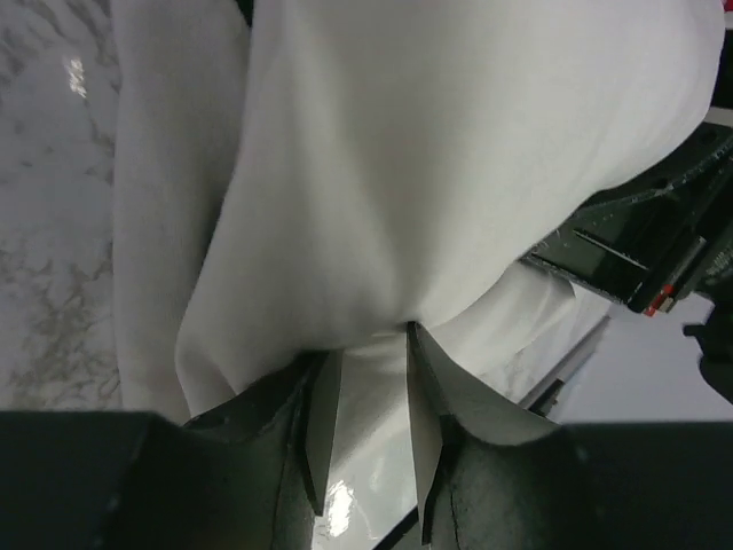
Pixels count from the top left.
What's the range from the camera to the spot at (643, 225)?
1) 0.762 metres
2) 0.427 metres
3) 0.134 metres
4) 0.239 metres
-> 4)
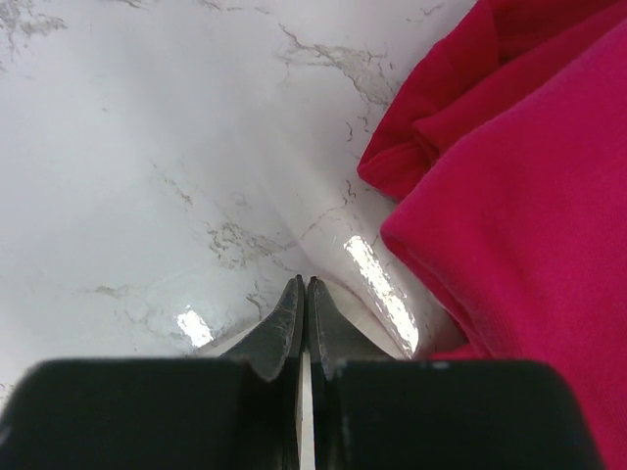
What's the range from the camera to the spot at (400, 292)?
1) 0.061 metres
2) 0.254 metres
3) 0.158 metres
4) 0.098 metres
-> 3)
